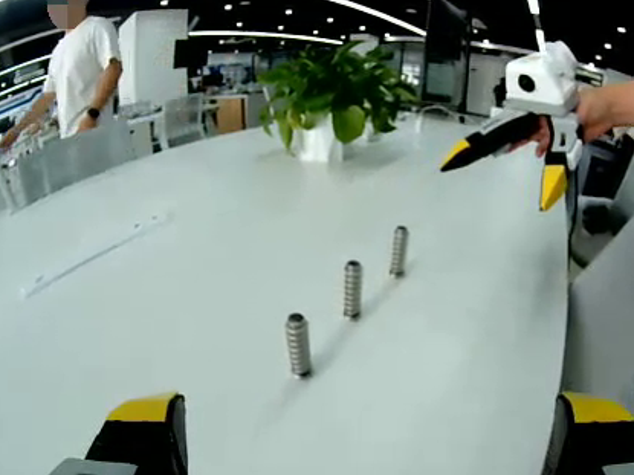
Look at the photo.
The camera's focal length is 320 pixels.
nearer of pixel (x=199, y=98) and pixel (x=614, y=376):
pixel (x=614, y=376)
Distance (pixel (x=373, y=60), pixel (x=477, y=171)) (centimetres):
39.0
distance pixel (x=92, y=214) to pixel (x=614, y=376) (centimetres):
83.9
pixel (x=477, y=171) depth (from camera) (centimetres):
76.1
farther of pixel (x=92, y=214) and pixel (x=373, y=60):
pixel (x=373, y=60)
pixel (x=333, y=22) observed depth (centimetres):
549.6
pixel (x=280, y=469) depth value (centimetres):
16.7
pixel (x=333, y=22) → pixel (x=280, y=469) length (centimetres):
698.0
